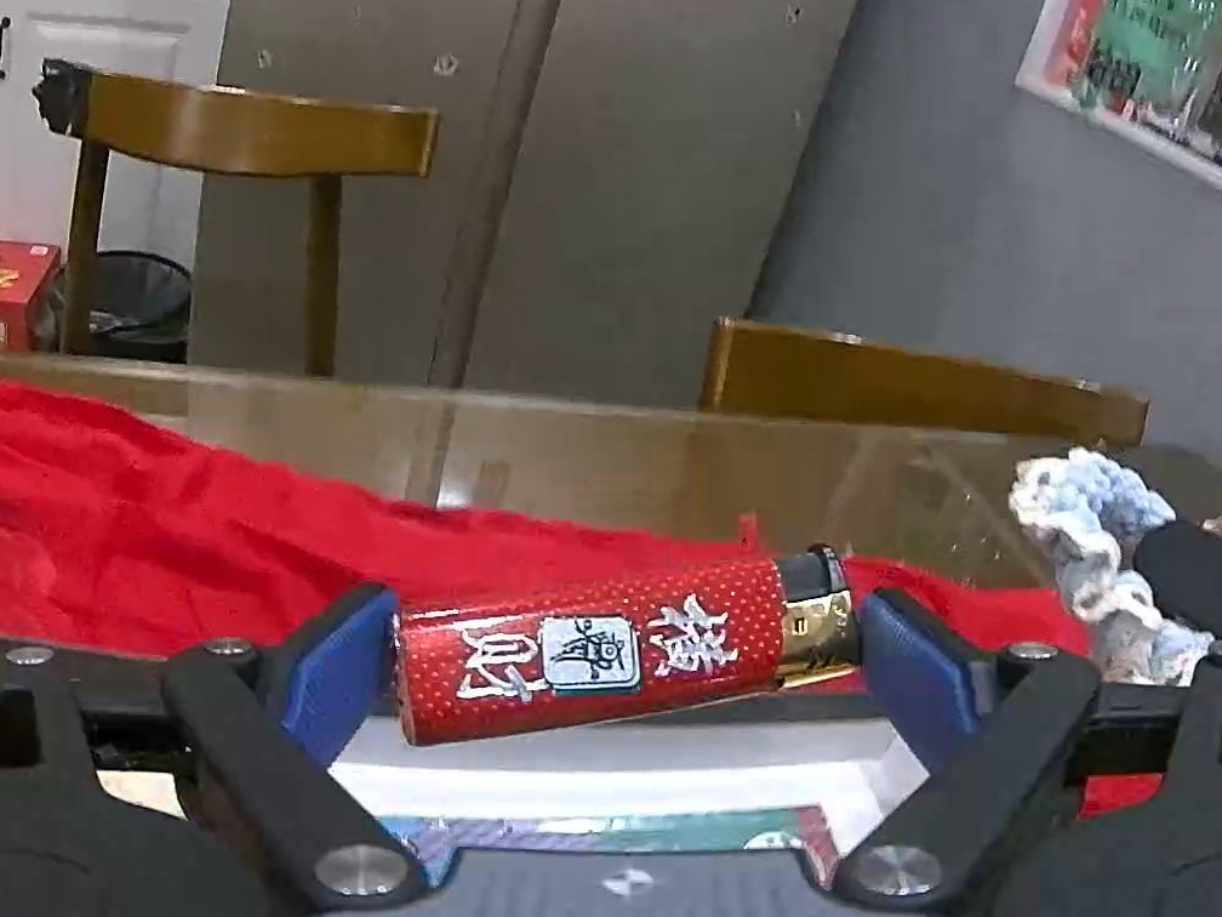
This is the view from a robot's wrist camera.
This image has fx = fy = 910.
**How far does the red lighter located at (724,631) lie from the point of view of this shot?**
About 5.3 inches.

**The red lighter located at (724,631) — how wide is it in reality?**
About 0.8 inches.

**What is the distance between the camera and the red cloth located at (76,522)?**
About 11.9 inches.

